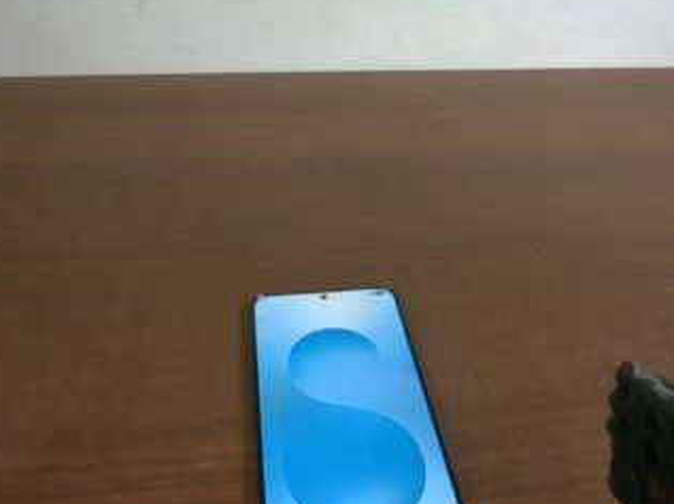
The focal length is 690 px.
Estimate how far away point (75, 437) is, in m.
0.288
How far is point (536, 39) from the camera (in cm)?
61.6
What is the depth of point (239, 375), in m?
0.318
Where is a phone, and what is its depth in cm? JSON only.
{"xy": [356, 473], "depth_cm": 26.7}
